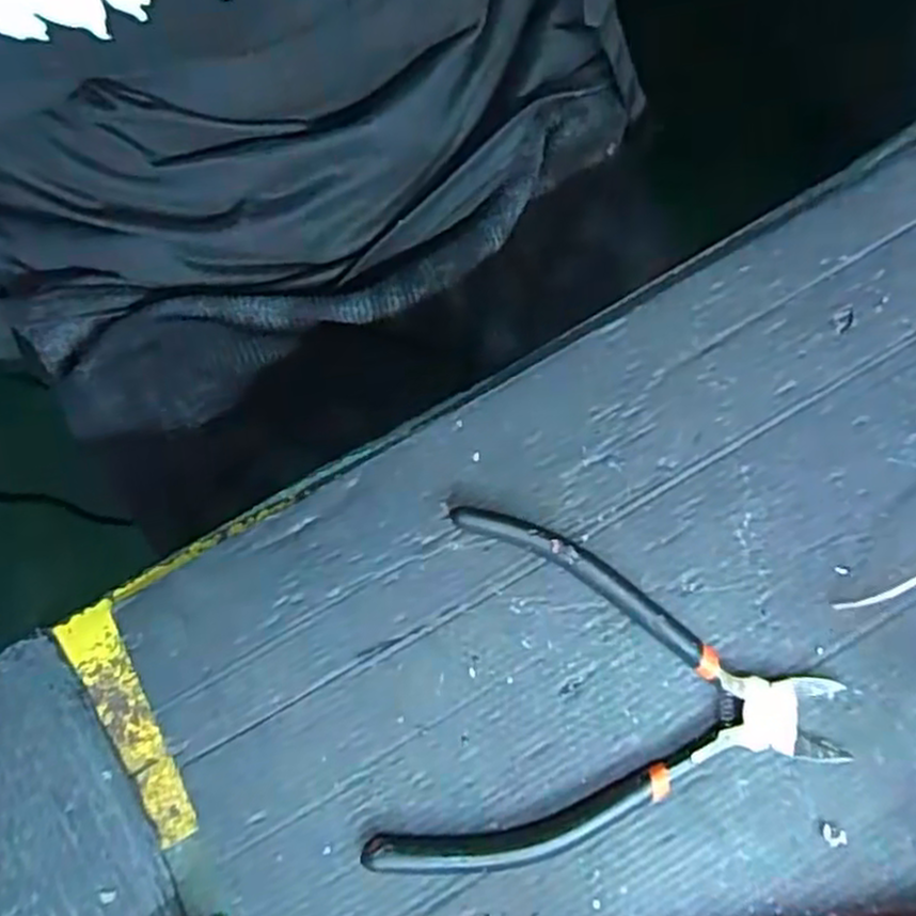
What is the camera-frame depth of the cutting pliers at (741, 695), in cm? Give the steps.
Edges: (362, 860), (841, 686)
Actual size across the view ≈ 17.5 cm
Apparent size = √((841 - 362)² + (860 - 686)²) = 510 px
Focal length ≈ 790 px
Depth = focal length · actual size / apparent size = 790 · 17.5 / 510 = 27.1 cm
